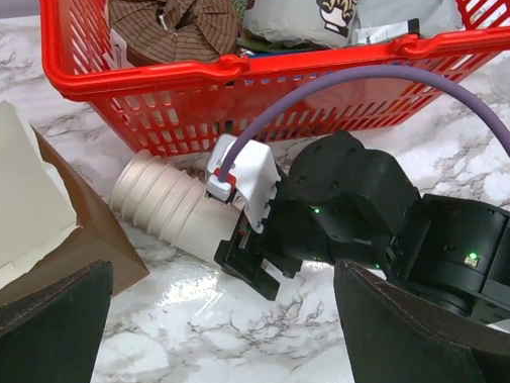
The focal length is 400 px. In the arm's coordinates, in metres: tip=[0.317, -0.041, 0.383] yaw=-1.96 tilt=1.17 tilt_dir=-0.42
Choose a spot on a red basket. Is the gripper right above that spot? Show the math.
Red basket: at (169, 110)
Going straight down, the gripper lands at: (214, 315)
Offset right in the picture ≈ -0.051 m
Offset up in the picture ≈ 0.192 m
Picture right, in the arm's axes = (cos(yaw), sin(yaw)) = (cos(-1.96), sin(-1.96)) = (-0.379, -0.925)
Picture up, in the arm's axes = (-sin(yaw), cos(yaw)) = (0.925, -0.379)
Move = offset right * picture right + offset up * picture up = -0.051 * (-0.379, -0.925) + 0.192 * (0.925, -0.379) = (0.197, -0.026) m
Target = tip + move = (0.317, -0.041) + (0.197, -0.026) = (0.514, -0.067) m
Distance to move = sqrt(0.197^2 + (-0.026)^2) = 0.199 m
Lined up (within 0.02 m)? 0.199 >= 0.02, so no
